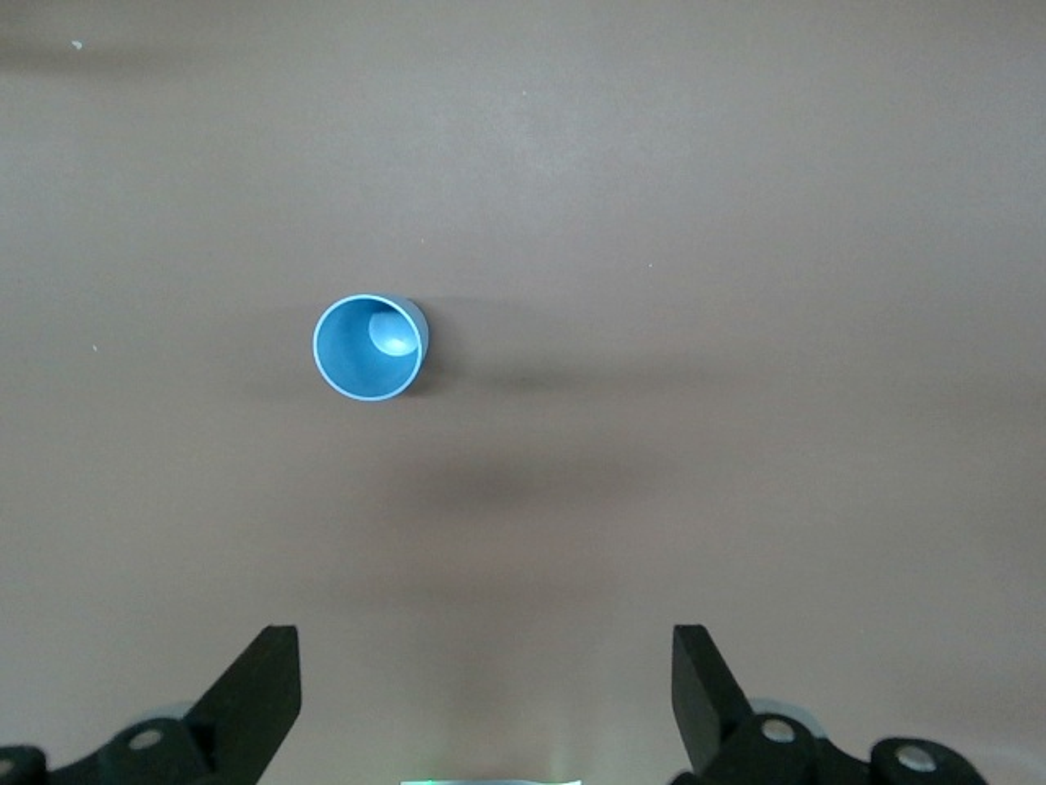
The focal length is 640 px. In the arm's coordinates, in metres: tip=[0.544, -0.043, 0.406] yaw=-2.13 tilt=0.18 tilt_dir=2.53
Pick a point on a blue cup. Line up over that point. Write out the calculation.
Blue cup: at (371, 336)
Where the gripper would land: (519, 344)
Offset right in the picture: about -0.128 m
Offset up in the picture: about 0.013 m
Picture right, in the arm's axes = (cos(yaw), sin(yaw)) = (cos(-2.13), sin(-2.13)) = (-0.531, -0.848)
Picture up, in the arm's axes = (-sin(yaw), cos(yaw)) = (0.848, -0.531)
Move = offset right * picture right + offset up * picture up = -0.128 * (-0.531, -0.848) + 0.013 * (0.848, -0.531) = (0.079, 0.102) m
New position = tip + move = (0.544, -0.043) + (0.079, 0.102) = (0.623, 0.059) m
Distance to move = sqrt(0.079^2 + 0.102^2) = 0.129 m
Lined up already (within 0.02 m)? 0.129 >= 0.02, so no
